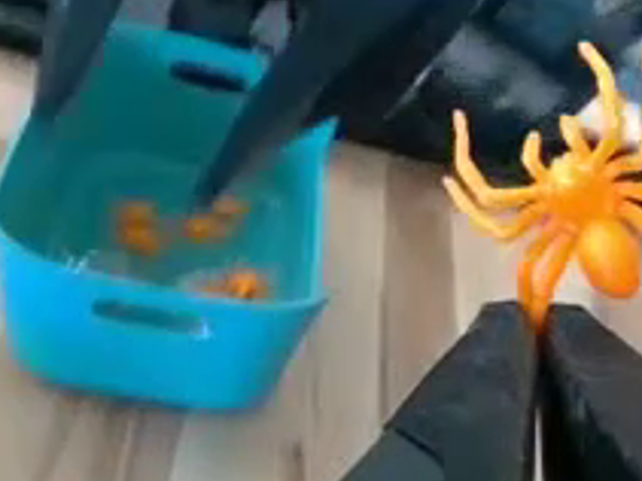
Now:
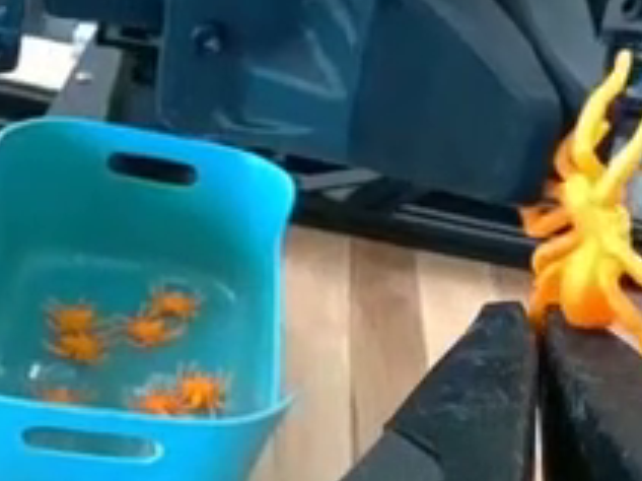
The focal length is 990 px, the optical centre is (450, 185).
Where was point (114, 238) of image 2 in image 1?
[171, 143]
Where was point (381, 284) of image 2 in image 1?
[417, 200]
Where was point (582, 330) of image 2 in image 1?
on the gripper
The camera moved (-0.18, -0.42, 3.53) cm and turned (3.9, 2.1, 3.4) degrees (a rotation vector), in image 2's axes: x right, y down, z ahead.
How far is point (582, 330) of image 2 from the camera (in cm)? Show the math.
Same point in image 1: it moves with the camera, so can't triangulate
Depth ≈ 9.7 cm
